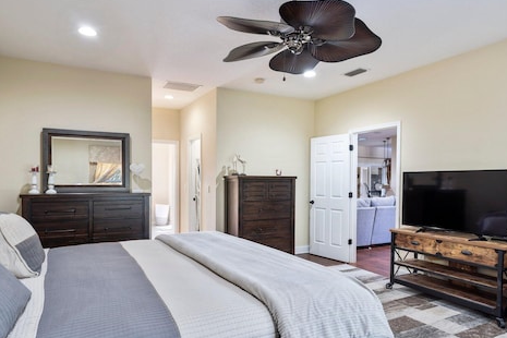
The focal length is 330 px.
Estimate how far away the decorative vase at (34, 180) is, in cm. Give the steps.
Endpoints: (34, 167), (33, 194)
Actual size ≈ 32.2 cm
Apparent size = sqrt((34 - 33)^2 + (194 - 167)^2) = 27 px
Distance = focal length * actual size / apparent size = 330 * 32.2 / 27 = 393.6 cm
